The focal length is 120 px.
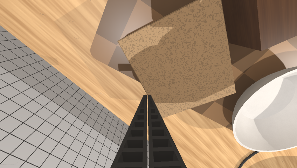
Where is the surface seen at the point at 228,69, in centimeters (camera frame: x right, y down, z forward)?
(8.2, -1.4, 12.1)

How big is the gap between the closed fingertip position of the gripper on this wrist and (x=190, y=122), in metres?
0.123

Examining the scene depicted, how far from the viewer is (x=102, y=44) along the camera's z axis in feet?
0.470

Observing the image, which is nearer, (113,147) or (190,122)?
(190,122)

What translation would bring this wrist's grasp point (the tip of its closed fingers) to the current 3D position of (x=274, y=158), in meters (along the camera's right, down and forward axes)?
(0.264, 0.141, 0.133)

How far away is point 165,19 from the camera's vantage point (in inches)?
3.94

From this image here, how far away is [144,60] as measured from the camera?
0.116m

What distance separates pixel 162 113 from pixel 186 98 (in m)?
0.036

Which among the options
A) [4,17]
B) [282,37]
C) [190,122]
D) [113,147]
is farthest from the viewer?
[113,147]

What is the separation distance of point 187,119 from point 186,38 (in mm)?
139

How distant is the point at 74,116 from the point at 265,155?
58.8 centimetres

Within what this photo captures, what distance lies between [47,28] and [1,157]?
360 mm

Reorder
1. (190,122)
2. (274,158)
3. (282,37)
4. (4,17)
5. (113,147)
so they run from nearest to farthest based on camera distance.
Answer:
(282,37), (4,17), (190,122), (274,158), (113,147)

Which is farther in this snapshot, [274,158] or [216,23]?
[274,158]

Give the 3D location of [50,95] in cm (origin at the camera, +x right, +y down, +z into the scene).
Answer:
(-37.5, 4.3, 45.4)

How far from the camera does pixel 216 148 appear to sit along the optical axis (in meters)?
0.233

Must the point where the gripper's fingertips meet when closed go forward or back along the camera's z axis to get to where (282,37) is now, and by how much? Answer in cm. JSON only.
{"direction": "back", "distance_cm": 1.8}

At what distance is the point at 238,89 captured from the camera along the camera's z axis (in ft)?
0.562

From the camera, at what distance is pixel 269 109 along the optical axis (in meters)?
0.183

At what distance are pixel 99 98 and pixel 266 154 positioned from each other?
34.1cm

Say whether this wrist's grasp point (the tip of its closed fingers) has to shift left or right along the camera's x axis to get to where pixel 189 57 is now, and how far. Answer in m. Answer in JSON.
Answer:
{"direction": "right", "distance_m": 0.041}

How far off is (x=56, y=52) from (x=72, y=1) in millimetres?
63

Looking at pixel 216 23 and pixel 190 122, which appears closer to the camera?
pixel 216 23

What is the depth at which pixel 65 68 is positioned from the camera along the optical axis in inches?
6.22

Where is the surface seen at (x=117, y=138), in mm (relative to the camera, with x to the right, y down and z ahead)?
(-151, 269, 584)

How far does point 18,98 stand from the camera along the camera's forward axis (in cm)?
37.3

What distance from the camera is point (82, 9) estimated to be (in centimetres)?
12.8
